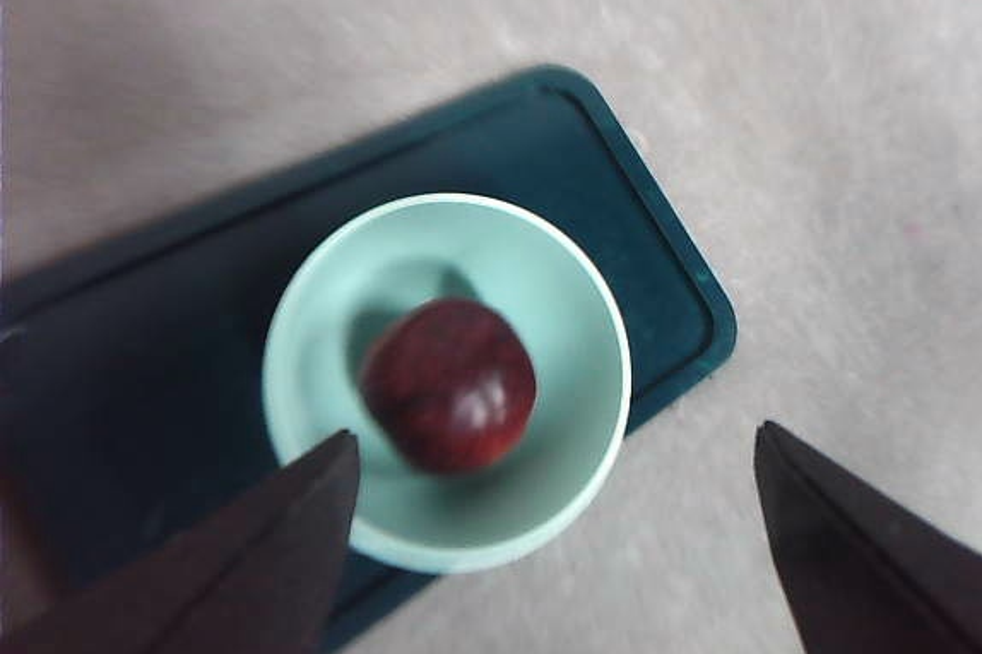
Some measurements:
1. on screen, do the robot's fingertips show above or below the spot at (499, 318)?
below
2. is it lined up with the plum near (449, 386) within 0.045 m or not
nope
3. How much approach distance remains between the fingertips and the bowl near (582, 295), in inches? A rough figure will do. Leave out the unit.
6
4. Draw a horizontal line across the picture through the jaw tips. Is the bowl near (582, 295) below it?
nope
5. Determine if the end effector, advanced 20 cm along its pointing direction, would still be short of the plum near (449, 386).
nope
